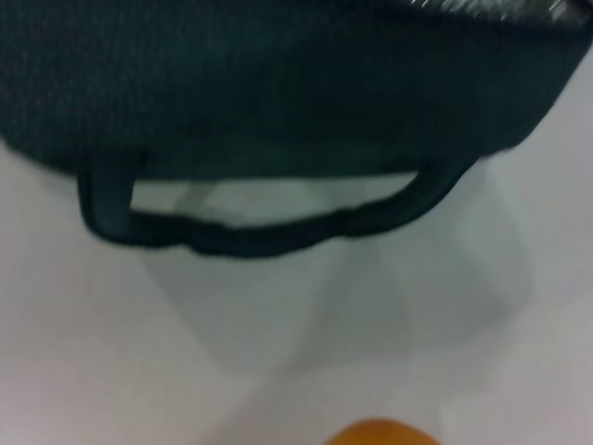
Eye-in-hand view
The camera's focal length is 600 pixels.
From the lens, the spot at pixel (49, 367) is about 30.4 cm away.
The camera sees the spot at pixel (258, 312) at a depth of 32.8 cm.
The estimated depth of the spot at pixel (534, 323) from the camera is 35.9 cm.
